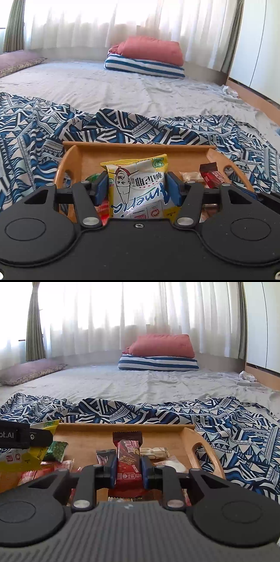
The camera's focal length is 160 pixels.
Operator: How do the grey bed sheet @ [131, 383] and the olive drape @ [34, 325] compare, which is closer to the camera?
A) the grey bed sheet
B) the olive drape
Robot: A)
Operator: How do the spot at pixel [47, 338] and the coral pillow @ [163, 345] compare, which is closer to the camera?
A) the coral pillow @ [163, 345]
B) the spot at pixel [47, 338]
Robot: A)
Operator: How do the striped cushion @ [157, 363] and the spot at pixel [51, 469] compare, which is closer to the camera?
A) the spot at pixel [51, 469]
B) the striped cushion @ [157, 363]
Robot: A)
Operator: How do the spot at pixel [233, 378] and the spot at pixel [194, 547] compare, which is closer to the camera?
A) the spot at pixel [233, 378]
B) the spot at pixel [194, 547]
Robot: B)
Operator: How do the spot at pixel [213, 460] and the spot at pixel [27, 329] compare, which is closer to the camera?
A) the spot at pixel [213, 460]
B) the spot at pixel [27, 329]
Robot: A)
Operator: Where along the depth axis is the spot at pixel [196, 350], counting from the camera?
A) 1441 mm
B) 2731 mm
Robot: A)
Operator: Estimate how far the spot at pixel [51, 469] lies from the grey bed sheet @ [131, 383] in the physical scene.
A) 672 mm
B) 1218 mm
C) 371 mm
Robot: A)
Operator: Estimate the distance that separates the striped cushion @ [157, 363] and the coral pillow @ [163, 345].
A) 81 mm
B) 173 mm
Robot: B)
